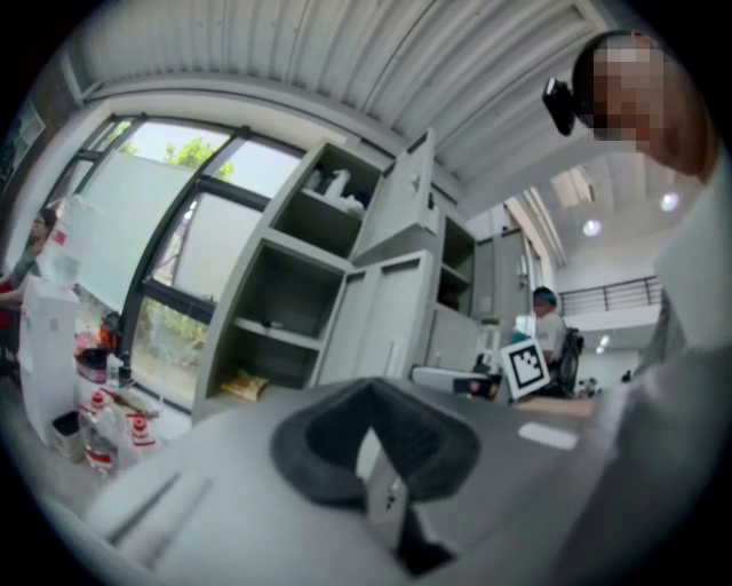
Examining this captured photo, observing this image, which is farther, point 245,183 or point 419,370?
point 245,183

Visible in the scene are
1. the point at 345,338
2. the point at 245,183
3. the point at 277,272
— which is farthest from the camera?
the point at 245,183

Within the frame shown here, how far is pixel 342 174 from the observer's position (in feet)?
1.958

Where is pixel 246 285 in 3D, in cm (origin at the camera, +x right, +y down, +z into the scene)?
(-32.4, -2.2, 40.5)

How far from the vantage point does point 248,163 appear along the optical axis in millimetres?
1067

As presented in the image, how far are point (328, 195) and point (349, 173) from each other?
6.42 inches

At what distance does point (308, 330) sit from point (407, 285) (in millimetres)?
626

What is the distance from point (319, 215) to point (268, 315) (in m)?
0.486

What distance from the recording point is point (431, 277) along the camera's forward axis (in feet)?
1.984

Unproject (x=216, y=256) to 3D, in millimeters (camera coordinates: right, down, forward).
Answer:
(-1074, -262, 981)

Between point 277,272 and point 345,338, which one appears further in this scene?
point 277,272

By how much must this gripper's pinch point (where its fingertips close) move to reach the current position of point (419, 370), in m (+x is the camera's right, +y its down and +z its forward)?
(0.062, 0.051, 0.108)

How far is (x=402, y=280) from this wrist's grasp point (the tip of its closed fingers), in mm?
217

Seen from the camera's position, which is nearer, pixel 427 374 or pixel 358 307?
pixel 427 374

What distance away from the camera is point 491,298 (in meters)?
0.648

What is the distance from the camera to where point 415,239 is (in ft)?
1.974

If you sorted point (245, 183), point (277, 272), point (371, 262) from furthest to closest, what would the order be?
point (245, 183) > point (277, 272) > point (371, 262)

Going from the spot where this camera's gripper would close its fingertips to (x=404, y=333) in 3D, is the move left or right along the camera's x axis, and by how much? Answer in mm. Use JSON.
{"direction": "right", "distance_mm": 46}

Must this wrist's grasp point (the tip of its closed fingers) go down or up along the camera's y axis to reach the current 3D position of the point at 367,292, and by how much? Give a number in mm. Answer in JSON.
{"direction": "up", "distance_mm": 56}

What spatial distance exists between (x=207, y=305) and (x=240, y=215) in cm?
68.5

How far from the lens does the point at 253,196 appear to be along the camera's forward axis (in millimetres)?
993

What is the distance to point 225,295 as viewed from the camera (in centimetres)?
33.2

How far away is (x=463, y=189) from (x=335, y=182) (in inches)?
62.30

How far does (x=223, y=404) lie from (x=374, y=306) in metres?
0.414

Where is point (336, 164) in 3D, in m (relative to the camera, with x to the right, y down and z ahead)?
(-0.123, -0.517, 0.586)

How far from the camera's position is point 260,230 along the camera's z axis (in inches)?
15.15

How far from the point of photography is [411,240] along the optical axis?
23.26 inches
